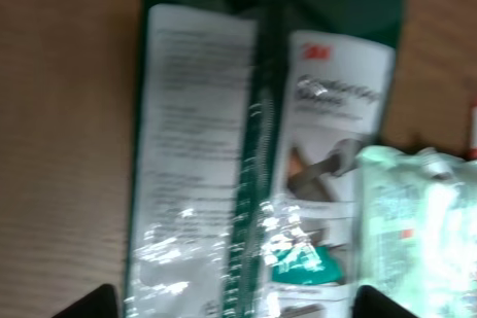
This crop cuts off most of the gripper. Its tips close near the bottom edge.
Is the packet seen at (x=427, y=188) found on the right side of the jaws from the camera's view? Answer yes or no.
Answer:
Yes
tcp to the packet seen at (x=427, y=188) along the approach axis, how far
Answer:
The forward distance from the fingertips along the gripper's axis to the packet seen at (x=427, y=188) is 9.1 centimeters.
